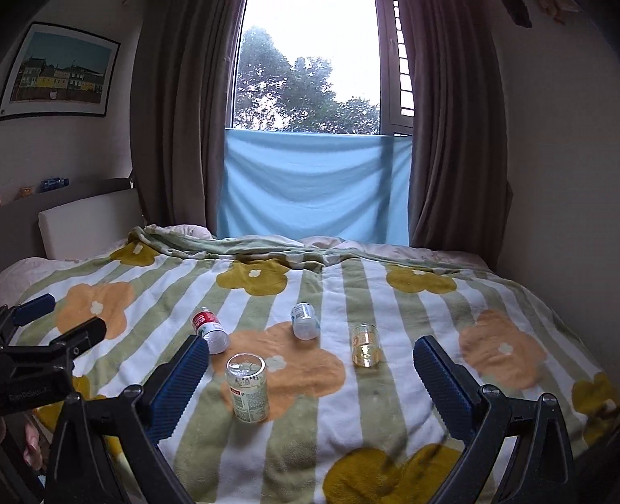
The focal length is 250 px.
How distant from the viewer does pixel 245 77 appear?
1155 millimetres

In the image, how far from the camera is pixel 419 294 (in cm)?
67.1

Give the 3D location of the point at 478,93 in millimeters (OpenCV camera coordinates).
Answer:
(892, -866, 875)

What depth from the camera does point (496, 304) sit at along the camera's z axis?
0.56 meters

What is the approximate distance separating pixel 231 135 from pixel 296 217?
60.5cm

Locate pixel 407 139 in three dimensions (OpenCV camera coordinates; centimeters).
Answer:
(53.7, -62.9, 119.0)

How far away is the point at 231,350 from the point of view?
0.49 meters

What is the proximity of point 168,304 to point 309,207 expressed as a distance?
92.0 centimetres

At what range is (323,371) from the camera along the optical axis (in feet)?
1.43

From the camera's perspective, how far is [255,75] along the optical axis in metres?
1.15

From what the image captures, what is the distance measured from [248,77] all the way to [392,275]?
1.33 metres

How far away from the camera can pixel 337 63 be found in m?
1.11

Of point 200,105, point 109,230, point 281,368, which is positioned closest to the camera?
point 281,368

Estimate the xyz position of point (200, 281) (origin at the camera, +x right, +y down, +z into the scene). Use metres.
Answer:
(-0.357, 0.093, 0.750)

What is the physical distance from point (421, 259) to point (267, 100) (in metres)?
1.17

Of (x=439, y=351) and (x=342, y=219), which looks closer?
(x=439, y=351)

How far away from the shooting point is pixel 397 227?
1.36m

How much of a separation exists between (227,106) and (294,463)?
1.44 m

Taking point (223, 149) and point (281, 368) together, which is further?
point (223, 149)

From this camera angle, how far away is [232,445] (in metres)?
0.27

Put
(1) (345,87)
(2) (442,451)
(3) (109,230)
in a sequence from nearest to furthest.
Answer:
(2) (442,451)
(3) (109,230)
(1) (345,87)

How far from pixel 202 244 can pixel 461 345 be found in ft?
3.18

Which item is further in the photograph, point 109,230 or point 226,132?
point 226,132
